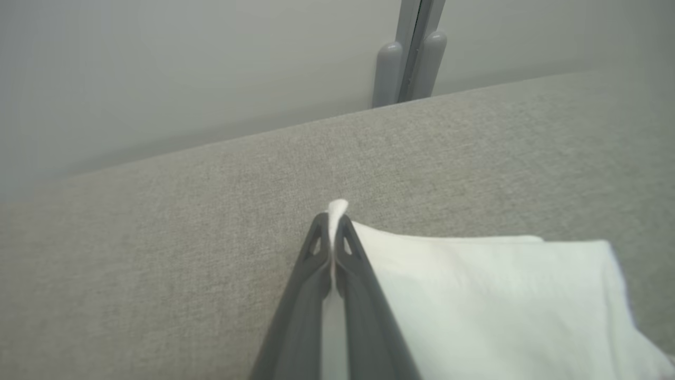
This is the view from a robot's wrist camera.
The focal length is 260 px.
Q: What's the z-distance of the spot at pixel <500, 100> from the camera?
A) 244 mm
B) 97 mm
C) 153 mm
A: C
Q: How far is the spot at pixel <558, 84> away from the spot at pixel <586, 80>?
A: 19 mm.
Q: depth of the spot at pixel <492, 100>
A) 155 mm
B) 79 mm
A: A
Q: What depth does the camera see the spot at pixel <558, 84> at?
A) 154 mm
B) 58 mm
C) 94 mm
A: A
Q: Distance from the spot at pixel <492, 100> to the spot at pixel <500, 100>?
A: 4 mm.
